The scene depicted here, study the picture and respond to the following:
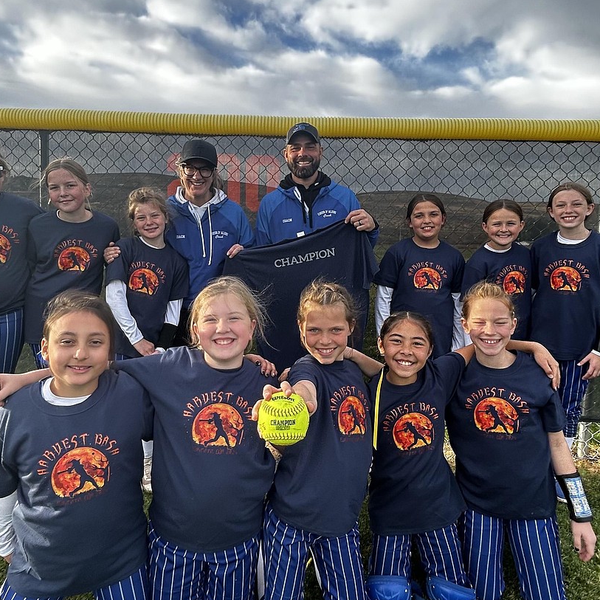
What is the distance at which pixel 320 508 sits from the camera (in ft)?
6.63

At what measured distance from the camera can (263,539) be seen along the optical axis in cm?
213

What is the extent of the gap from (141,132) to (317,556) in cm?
300

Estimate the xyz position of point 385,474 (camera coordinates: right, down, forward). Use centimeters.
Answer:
(42, 85, 230)

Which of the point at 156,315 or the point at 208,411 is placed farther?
the point at 156,315

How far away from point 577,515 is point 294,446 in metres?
1.38

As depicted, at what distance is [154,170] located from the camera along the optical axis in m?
3.42

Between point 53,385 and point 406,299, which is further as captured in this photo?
point 406,299

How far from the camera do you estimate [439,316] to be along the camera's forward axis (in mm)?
2993

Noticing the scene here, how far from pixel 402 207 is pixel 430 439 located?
75.5 inches

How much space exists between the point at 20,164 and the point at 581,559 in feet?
14.1

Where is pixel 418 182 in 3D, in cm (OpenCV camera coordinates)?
(91, -91, 346)

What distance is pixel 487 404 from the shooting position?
2.32 m

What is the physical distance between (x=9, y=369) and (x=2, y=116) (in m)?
1.92

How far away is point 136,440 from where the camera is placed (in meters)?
1.93

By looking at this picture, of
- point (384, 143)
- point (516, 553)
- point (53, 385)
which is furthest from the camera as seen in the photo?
point (384, 143)

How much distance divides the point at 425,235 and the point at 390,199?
27.1 inches

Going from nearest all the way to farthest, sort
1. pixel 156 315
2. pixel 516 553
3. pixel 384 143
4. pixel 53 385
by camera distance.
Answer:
pixel 53 385, pixel 516 553, pixel 156 315, pixel 384 143

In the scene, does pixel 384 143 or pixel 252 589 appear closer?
pixel 252 589

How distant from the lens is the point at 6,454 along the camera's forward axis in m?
1.82

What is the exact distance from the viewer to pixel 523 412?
7.56 feet

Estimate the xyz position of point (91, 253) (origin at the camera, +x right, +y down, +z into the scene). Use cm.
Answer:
(-129, -29, 272)

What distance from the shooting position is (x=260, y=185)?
347 centimetres
